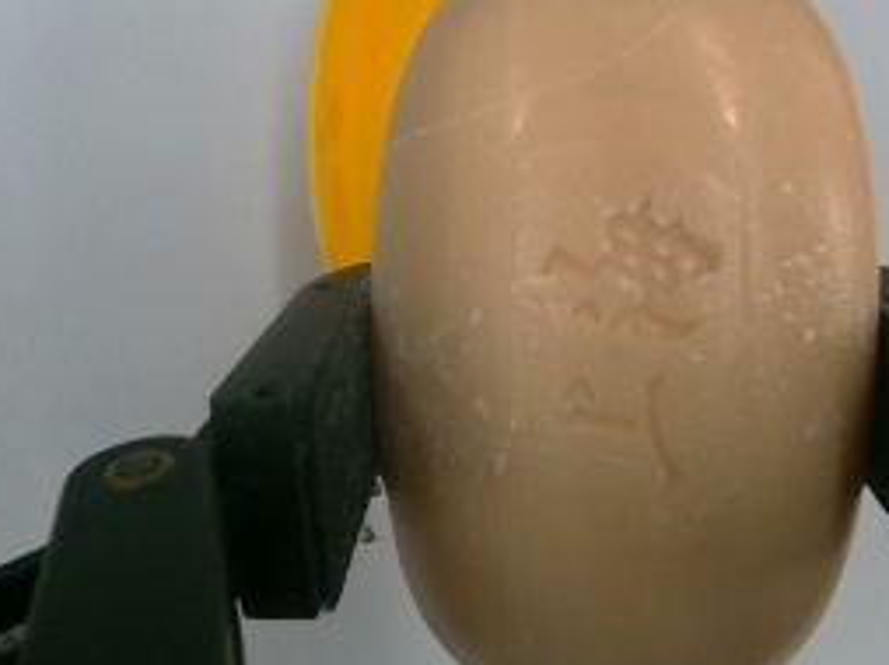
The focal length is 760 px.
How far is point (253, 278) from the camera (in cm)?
17.8
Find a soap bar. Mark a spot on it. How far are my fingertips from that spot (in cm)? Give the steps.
Where the fingertips would meet: at (611, 323), depth ≈ 11.2 cm
Soap bar: at (628, 253), depth ≈ 7.5 cm
Ahead = object depth − fingertip depth = 7.5 − 11.2 = -3.7 cm
Right of the fingertips ≈ -0.1 cm
Down from the fingertips ≈ -0.9 cm
Total distance = √(ahead² + right² + down²) = √((-3.7)² + (-0.1)² + (-0.9)²) = 3.8 cm
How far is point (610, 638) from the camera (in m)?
0.081
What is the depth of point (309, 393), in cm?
7.0
